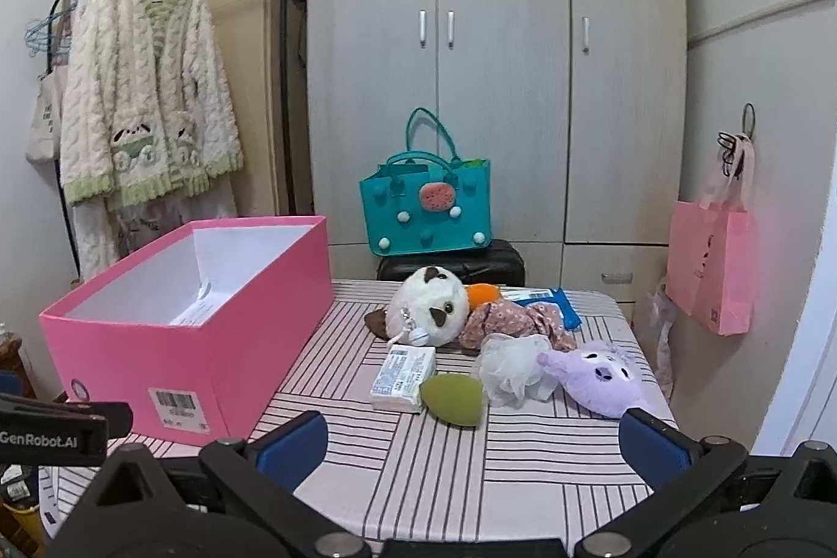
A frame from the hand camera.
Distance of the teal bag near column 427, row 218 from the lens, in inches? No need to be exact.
42 in.

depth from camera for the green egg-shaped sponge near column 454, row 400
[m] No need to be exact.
0.34 m.

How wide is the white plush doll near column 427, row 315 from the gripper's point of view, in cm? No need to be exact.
8 cm.

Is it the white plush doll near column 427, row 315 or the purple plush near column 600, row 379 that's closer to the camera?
The purple plush.

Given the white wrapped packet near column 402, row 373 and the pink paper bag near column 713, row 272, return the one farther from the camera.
The pink paper bag.

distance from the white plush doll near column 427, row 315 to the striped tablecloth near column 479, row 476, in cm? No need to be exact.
17 cm.

